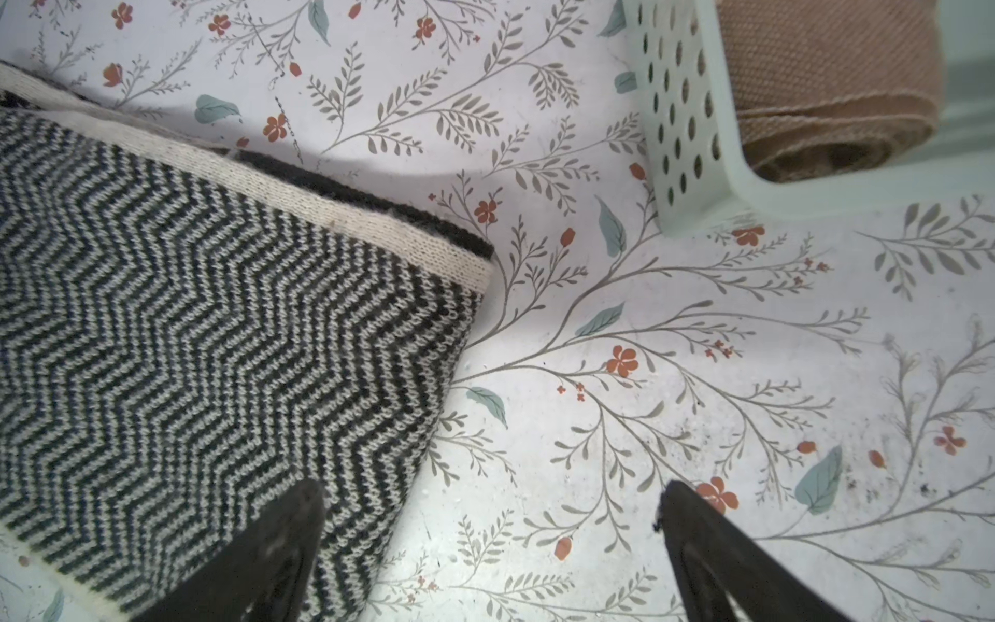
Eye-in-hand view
[request] To set a cup down right next to the brown-and-beige cloth at (834,68), which side of the image should it go on, right or left?
[reply] Right
[request] Should someone behind the camera, looking the same way, grab the brown-and-beige cloth at (834,68) with their right or left hand to avoid reaching across their body?
[reply] Right
